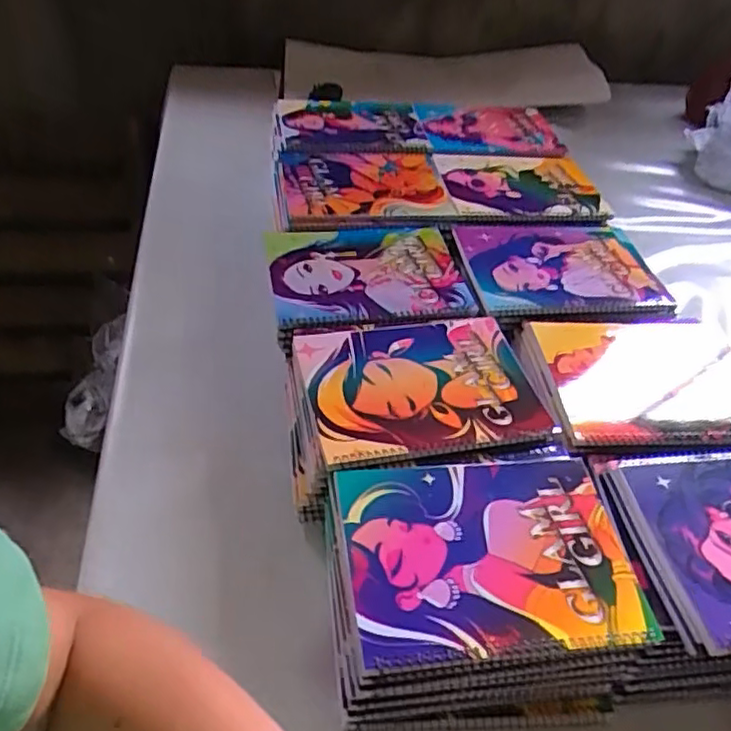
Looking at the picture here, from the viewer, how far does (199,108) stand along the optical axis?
1185 mm

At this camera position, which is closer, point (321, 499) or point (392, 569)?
point (392, 569)

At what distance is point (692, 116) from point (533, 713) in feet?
4.117

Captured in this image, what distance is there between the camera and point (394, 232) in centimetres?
71.2

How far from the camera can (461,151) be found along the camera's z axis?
0.854m

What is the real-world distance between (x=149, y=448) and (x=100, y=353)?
0.806 m

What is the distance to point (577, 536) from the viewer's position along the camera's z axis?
46.3 centimetres

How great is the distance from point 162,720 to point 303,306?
0.405m

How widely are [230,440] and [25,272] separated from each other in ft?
3.289

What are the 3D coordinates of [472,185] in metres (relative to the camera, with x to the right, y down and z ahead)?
(0.132, -0.222, 0.796)

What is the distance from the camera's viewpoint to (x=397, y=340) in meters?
0.589

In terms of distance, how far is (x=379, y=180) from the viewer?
2.542 ft

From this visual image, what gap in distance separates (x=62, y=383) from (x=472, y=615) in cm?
128.8

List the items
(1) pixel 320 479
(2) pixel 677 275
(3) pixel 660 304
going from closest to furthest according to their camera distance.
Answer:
1. (1) pixel 320 479
2. (3) pixel 660 304
3. (2) pixel 677 275

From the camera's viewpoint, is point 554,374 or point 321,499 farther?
point 554,374

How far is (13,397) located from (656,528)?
4.589ft

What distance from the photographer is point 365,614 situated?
40.7cm

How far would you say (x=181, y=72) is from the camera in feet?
3.863

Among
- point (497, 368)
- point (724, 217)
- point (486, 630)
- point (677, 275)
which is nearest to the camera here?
point (486, 630)

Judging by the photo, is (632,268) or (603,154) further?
(603,154)

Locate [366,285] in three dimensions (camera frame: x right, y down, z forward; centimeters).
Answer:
(0.1, -7.9, 63.8)

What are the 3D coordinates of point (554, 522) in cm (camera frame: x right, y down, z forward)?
(13.8, 11.5, 47.0)

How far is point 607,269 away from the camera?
0.697m
